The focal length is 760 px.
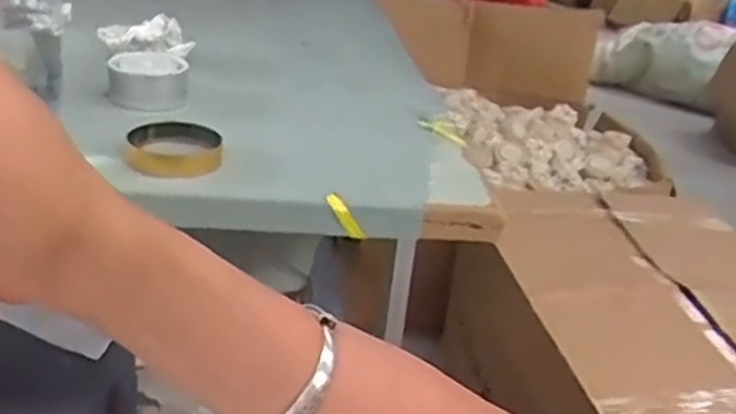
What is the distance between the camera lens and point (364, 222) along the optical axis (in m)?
0.552

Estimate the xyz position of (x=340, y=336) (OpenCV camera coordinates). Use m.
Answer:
(-0.011, 0.054, 0.313)

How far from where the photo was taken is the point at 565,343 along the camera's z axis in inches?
43.70

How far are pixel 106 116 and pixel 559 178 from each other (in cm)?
116.5

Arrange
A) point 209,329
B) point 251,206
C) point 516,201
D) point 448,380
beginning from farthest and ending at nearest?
point 516,201 → point 251,206 → point 448,380 → point 209,329

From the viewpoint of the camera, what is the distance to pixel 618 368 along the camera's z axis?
1106mm

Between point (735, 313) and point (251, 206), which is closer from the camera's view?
point (251, 206)

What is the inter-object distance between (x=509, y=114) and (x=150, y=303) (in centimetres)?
156.7

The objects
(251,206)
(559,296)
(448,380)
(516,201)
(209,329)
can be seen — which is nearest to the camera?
(209,329)

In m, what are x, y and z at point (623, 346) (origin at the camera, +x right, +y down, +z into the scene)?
(0.372, 0.204, 1.099)

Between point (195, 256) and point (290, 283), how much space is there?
0.521 meters

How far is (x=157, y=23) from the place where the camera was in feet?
2.509

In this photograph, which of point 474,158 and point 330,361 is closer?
point 330,361

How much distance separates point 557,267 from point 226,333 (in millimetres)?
911

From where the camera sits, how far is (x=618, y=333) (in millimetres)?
1099

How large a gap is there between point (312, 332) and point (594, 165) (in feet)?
5.189

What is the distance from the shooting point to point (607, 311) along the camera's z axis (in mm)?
1105

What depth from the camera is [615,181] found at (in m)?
1.729

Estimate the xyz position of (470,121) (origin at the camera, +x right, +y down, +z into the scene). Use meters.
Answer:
(0.229, -0.191, 1.683)

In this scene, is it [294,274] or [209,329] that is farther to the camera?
[294,274]

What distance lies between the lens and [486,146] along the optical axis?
164.2 centimetres

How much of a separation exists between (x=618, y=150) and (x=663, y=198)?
1.256ft

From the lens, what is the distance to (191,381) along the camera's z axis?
0.943 feet
